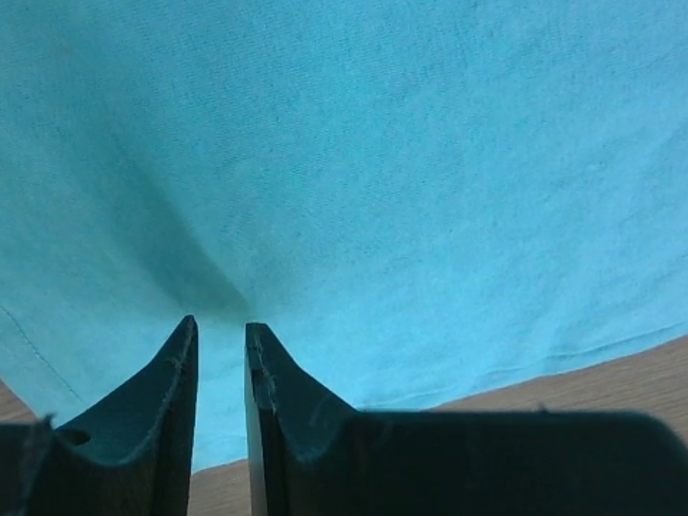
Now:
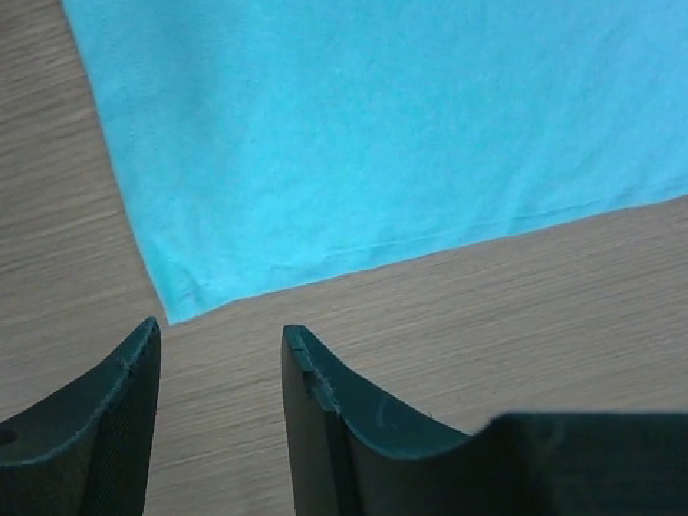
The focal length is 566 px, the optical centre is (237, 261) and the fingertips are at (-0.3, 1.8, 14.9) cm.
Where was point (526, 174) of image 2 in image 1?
[558, 314]
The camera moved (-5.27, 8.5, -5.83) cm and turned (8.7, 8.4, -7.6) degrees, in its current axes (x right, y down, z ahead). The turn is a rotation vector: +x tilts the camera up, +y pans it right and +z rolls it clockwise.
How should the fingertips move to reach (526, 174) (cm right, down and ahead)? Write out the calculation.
Match in image 1: (558, 314)
Lens distortion: small
Corrected for the turn = (558, 314) rotated by (-8.7, -8.4, 7.6) degrees = (449, 431)
Shift in y = 431 − 174 = 257 px
Pixels from centre = 431 − 261 = 170 px
Depth = (focal length × move down − pixels from centre × move ahead) / shift = (566 × 8.5 − 170 × (-5.83)) / 257 = (4811 − (-991.1)) / 257 = 5802.1 / 257 = 22.6 cm
Right of the camera ≈ 11.7 cm
Down from the camera ≈ -3.5 cm
From the fingertips = (right, down, depth) − fingertips = (11.7, -3.5, 22.6) − (-0.3, 1.8, 14.9) = (12.0, -5.3, 7.7) cm
Between the fingers? no
